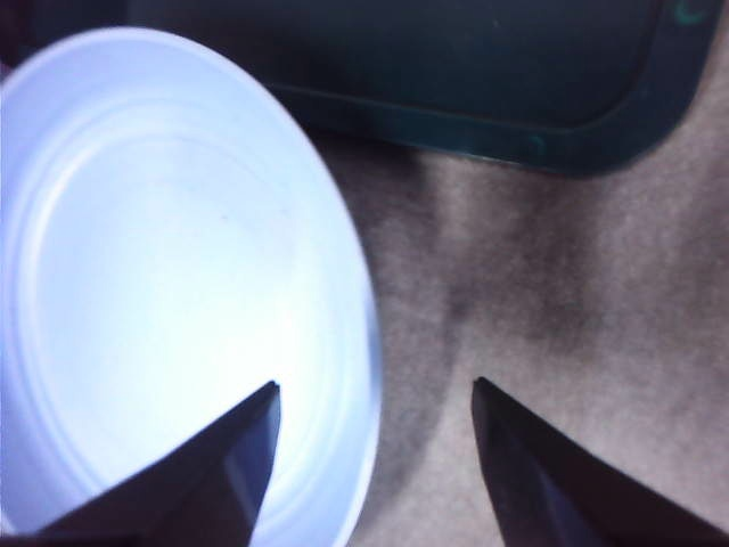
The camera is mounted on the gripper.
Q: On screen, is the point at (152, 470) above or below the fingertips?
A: below
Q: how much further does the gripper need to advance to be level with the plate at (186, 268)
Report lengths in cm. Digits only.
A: 7.0
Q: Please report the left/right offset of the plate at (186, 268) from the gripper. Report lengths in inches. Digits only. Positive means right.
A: -2.7
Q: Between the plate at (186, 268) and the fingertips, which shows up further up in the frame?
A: the plate at (186, 268)
